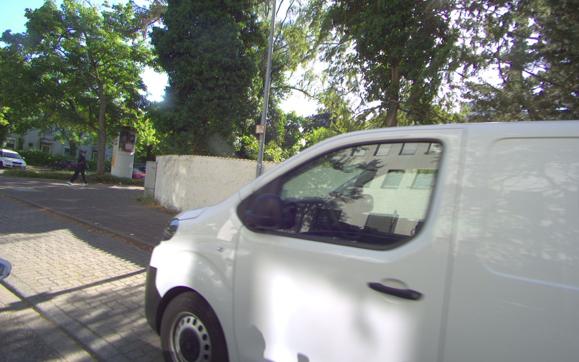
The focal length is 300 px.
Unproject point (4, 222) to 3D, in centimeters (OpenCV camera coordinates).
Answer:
(-604, 67, 627)

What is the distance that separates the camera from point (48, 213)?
7464 millimetres

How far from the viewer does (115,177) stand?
17.8 m

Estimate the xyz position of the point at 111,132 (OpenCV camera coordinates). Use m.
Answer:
(-10.60, -3.23, 17.57)

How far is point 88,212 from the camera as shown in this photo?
7.83 metres

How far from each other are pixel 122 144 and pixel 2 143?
22.9 meters

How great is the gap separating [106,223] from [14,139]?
4793 cm

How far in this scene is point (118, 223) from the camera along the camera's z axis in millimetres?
6948

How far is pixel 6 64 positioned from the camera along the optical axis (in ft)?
48.0

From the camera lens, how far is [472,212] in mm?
1109

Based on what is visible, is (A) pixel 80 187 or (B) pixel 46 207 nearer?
(B) pixel 46 207

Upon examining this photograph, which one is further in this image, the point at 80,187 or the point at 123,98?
the point at 123,98

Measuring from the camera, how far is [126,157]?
21585mm

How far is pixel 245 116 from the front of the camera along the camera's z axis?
40.1ft

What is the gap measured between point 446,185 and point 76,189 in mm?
15233

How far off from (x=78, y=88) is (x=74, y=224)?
42.4 ft

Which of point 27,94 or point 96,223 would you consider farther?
point 27,94

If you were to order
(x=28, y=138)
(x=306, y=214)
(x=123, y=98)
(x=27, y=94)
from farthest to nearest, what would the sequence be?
(x=28, y=138), (x=123, y=98), (x=27, y=94), (x=306, y=214)

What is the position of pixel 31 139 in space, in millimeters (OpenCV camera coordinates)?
(-36509, -6759, 41889)

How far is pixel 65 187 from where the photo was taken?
43.0 feet

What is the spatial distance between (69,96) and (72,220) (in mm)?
13804

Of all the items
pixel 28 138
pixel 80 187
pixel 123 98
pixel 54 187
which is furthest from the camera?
pixel 28 138

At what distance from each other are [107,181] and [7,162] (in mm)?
15812
